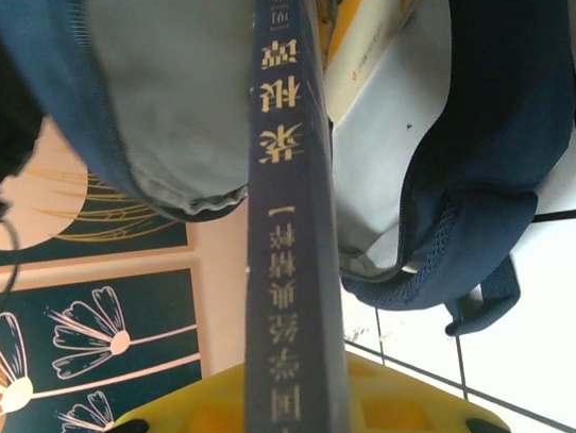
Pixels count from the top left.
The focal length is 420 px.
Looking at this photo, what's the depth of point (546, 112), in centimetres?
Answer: 16.0 cm
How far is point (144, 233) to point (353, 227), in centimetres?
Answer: 55.5 cm
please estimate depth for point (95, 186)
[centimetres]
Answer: 75.2 cm
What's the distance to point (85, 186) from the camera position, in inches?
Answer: 29.4 in
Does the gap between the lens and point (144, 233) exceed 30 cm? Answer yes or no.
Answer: yes
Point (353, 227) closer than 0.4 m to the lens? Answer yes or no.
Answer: yes
